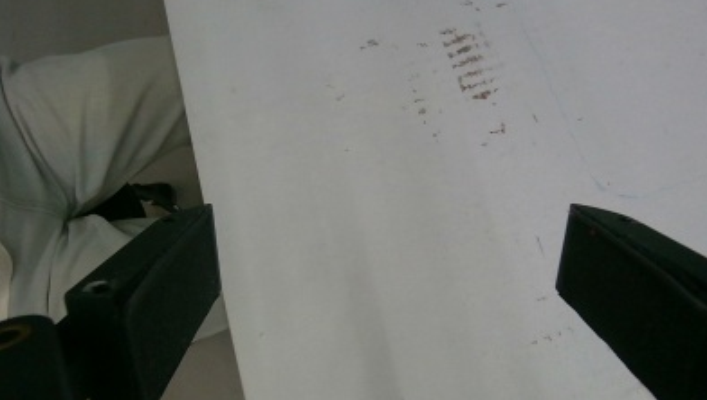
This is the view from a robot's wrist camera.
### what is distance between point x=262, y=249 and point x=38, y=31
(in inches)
46.4 inches

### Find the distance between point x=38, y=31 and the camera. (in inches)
40.7 inches

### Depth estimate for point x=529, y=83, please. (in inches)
13.3 inches

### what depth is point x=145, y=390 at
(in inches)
2.6 inches

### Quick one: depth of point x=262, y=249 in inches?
11.5 inches

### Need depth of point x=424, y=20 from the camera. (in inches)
13.6 inches

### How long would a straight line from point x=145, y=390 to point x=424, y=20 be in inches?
13.9 inches

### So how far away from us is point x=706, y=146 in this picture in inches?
13.1 inches

